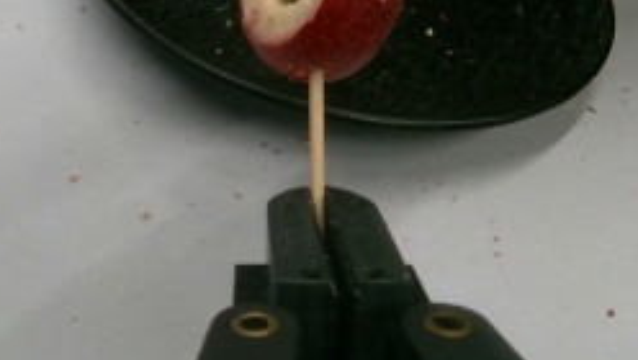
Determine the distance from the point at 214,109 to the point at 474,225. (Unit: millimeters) Roughly 89 millimetres.
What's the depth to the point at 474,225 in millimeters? It's 176 millimetres away.
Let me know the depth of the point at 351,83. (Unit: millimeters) 179 millimetres or so.
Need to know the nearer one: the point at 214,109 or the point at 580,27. That's the point at 214,109.
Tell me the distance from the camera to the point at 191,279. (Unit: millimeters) I'd say 143 millimetres.
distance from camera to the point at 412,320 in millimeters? About 73 millimetres from the camera.
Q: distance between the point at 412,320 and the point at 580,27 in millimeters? About 186 millimetres apart.
